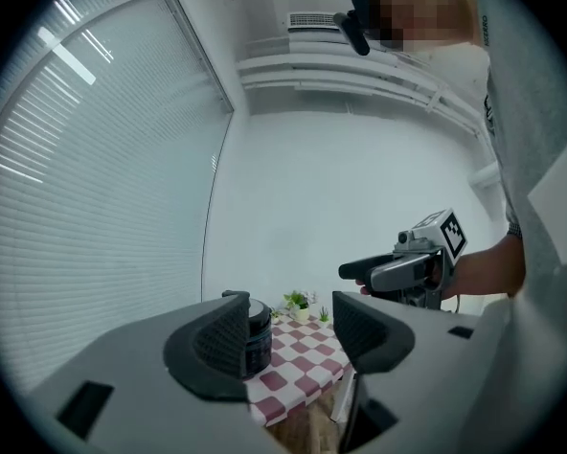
(1) How much more depth does the surface at x=228, y=267 have than the surface at x=186, y=277, in centimetres? Number only.
Solution: 38.0
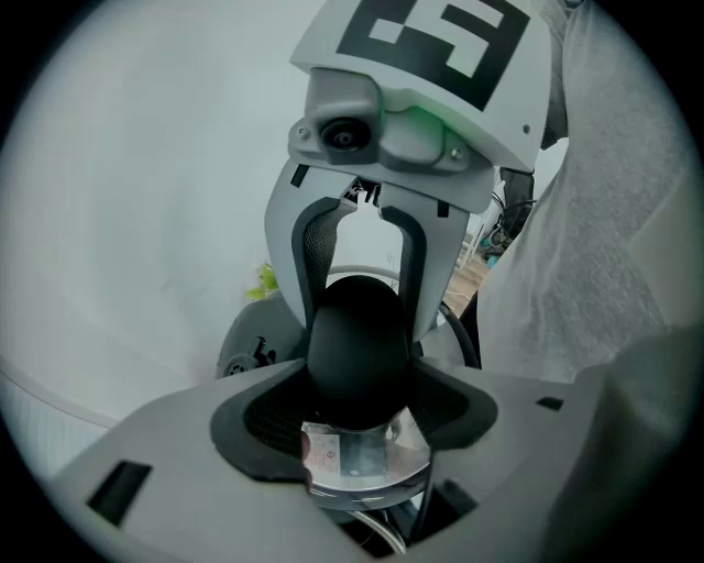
(2) How much more depth does the surface at x=226, y=225 have than the surface at x=211, y=176, in centimetres? Number only.
Solution: 9.1
